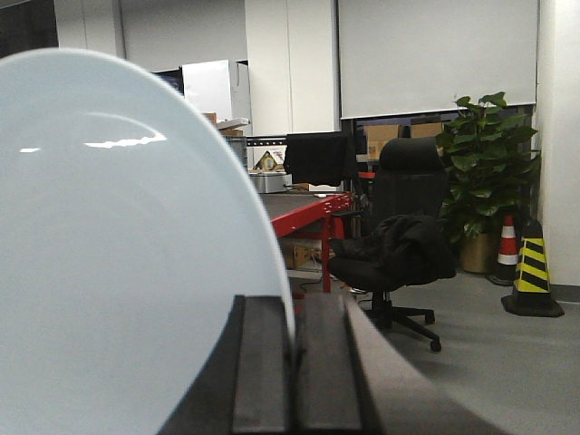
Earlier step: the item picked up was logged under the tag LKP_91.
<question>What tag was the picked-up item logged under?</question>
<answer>It was logged under the tag LKP_91.</answer>
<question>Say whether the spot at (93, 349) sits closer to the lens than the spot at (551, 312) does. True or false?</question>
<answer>true</answer>
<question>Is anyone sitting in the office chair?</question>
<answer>No, nobody is sitting in the chair.</answer>
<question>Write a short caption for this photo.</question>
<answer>A gripper holds a glossy white object in a workspace with a black office chair.</answer>
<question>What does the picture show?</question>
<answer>A smooth, glossy white rounded object is held up close by a dark gripper, with a room behind it containing a black office chair, a red-framed table, a leafy plant and two traffic cones.</answer>
